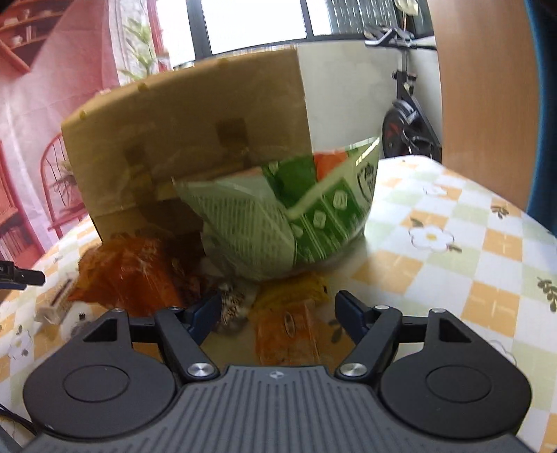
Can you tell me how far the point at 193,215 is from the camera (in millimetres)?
270

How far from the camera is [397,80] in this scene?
3.617 feet

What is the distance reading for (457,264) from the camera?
211mm

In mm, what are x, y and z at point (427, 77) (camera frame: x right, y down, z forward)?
(830, -861, 1076)

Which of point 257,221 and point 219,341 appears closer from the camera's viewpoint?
point 257,221

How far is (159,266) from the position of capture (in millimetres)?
208

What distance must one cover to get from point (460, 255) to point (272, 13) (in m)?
1.85

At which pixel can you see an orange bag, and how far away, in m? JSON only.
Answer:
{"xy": [129, 275], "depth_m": 0.182}

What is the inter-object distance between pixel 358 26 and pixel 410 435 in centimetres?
204.8

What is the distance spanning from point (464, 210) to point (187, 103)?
0.36 meters

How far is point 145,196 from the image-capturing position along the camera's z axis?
25.8 cm

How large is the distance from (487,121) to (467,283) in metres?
0.33

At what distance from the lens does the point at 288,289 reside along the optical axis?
8.45 inches

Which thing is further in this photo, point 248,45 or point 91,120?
point 248,45

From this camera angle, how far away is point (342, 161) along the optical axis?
0.17 m

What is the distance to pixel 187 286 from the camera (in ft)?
0.76

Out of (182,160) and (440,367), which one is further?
(182,160)

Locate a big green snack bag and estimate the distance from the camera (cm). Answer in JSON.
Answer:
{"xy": [289, 213], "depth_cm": 17.4}

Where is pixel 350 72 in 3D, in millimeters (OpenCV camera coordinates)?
(461, -1018, 1381)

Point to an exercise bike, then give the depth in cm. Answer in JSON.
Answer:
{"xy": [407, 115], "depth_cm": 109.7}

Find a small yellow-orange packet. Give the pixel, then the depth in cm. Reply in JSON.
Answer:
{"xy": [289, 324], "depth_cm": 18.7}
